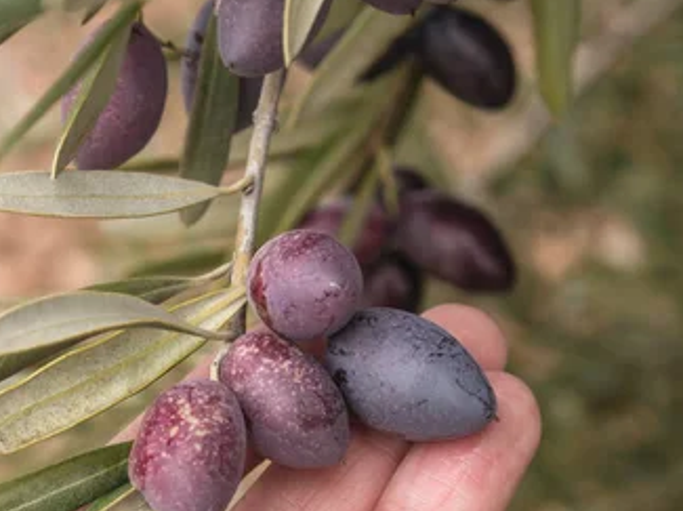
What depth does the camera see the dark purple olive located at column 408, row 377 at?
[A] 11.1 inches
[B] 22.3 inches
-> A
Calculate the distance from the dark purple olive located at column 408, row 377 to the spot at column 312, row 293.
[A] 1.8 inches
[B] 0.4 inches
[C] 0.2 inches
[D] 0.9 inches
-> D
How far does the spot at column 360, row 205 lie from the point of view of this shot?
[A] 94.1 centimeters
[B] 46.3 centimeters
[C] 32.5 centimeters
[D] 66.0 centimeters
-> C
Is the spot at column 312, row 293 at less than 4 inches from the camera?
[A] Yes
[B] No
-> B
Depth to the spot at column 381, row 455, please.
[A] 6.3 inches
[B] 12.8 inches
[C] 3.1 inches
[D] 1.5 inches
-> B
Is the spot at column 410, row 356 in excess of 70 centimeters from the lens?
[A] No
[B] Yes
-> A
